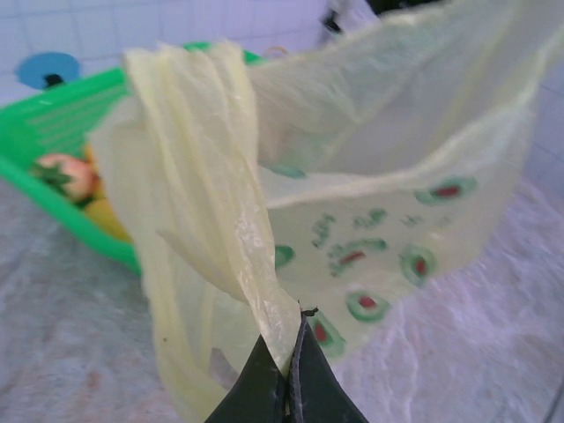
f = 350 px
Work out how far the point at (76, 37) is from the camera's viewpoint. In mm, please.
~528 millimeters.
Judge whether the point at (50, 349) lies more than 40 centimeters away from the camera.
No.
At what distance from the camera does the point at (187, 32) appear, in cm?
~64.0 centimeters.
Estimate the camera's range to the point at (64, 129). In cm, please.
~38.4 centimeters.
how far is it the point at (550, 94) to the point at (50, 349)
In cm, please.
~80.6 centimeters.
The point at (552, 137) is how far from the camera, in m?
~0.622 meters.
